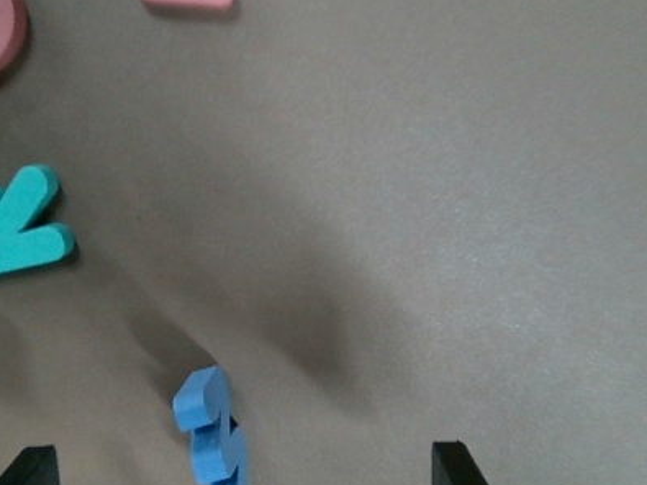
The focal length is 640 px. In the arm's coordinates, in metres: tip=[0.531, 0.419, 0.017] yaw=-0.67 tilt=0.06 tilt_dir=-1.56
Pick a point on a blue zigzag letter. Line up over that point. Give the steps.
Blue zigzag letter: at (212, 459)
Where the gripper would land: (247, 434)
Offset right in the image ~ -0.008 m
Offset up in the image ~ 0.004 m
Image right, in the arm's axes = (cos(yaw), sin(yaw)) = (cos(-0.67), sin(-0.67)) = (0.784, -0.621)
Image up, in the arm's axes = (-sin(yaw), cos(yaw)) = (0.621, 0.784)
Move = offset right * image right + offset up * image up = -0.008 * (0.784, -0.621) + 0.004 * (0.621, 0.784) = (-0.004, 0.008) m
New position = tip + move = (0.531, 0.419) + (-0.004, 0.008) = (0.527, 0.427) m
Distance to move = sqrt((-0.004)**2 + 0.008**2) = 0.009 m
Lined up to begin with (within 0.02 m)? 0.009 < 0.02, so yes
